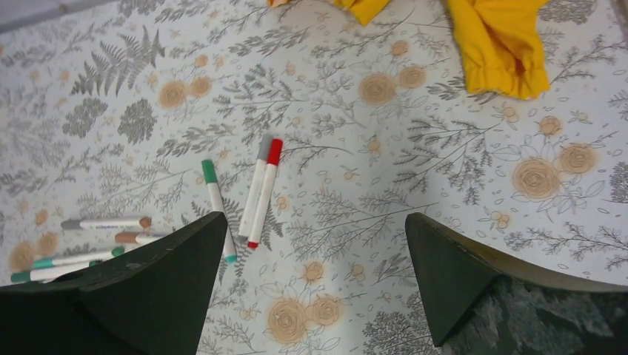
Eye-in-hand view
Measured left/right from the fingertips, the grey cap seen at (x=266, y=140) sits fifty-seven millimetres to the left.
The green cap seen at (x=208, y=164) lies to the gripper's left.
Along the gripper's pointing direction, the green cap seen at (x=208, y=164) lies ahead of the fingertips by one hundred seventy-three millimetres.
